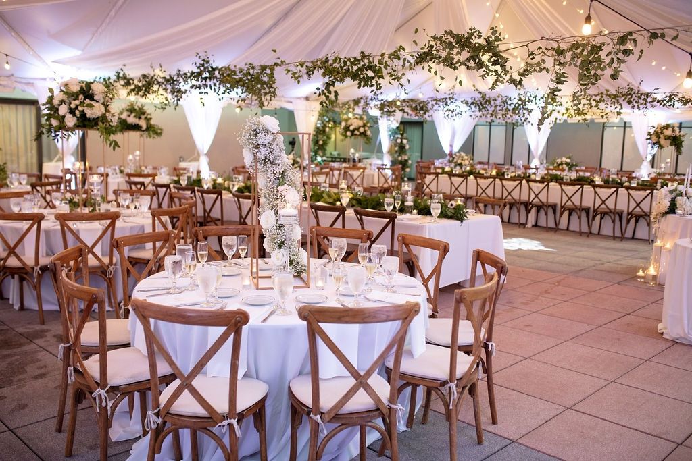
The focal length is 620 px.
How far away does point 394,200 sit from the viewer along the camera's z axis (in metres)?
6.62

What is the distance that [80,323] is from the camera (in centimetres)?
282

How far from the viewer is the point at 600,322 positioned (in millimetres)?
5395

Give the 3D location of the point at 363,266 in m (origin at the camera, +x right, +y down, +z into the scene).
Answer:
(0.09, 0.20, 3.38)

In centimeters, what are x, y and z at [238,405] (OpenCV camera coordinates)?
(-44, 71, 250)

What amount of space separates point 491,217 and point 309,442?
4293 mm

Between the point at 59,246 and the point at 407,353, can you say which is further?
the point at 59,246

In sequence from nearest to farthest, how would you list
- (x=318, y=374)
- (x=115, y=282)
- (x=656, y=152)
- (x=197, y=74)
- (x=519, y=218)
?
(x=318, y=374), (x=115, y=282), (x=197, y=74), (x=519, y=218), (x=656, y=152)

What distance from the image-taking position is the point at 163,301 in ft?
9.73

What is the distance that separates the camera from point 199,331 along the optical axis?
2.73 metres

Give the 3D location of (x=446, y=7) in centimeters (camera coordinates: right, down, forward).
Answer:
(140, -310, 858)

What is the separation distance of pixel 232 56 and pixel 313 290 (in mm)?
7497

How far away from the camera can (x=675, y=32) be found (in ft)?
23.1

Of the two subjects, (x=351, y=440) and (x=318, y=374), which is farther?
(x=351, y=440)

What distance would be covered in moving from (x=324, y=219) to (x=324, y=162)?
1167 centimetres

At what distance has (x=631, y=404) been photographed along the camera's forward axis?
3.71m

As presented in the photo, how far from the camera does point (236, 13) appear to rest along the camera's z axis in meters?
7.64

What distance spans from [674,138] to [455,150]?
28.2 feet

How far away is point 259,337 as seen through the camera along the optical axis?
2.73m

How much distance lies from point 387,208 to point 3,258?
3468mm

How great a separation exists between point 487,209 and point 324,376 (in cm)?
1058

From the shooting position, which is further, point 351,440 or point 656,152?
point 656,152

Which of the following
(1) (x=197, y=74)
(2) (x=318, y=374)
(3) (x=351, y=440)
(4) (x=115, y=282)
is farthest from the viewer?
(1) (x=197, y=74)
